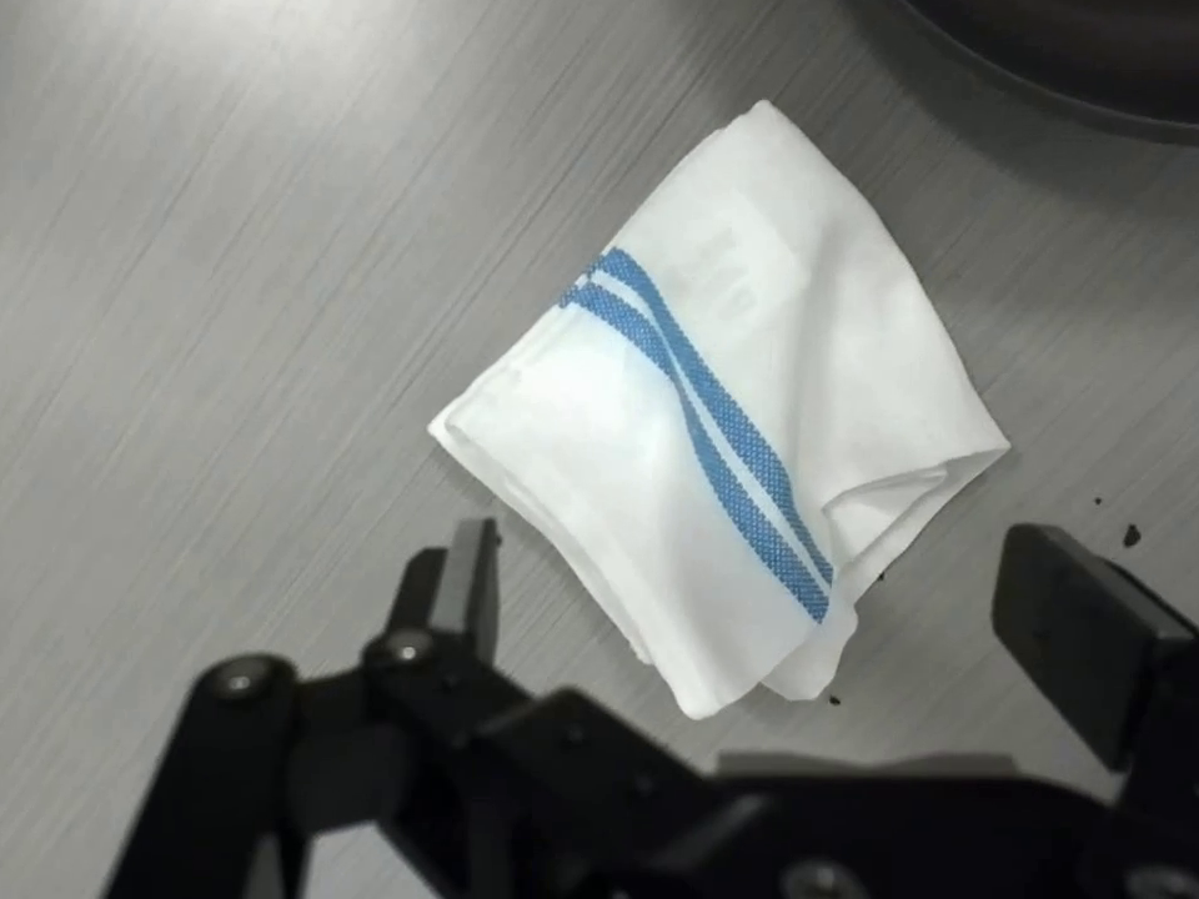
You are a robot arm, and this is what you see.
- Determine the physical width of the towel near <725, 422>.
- Looks like 166 millimetres.
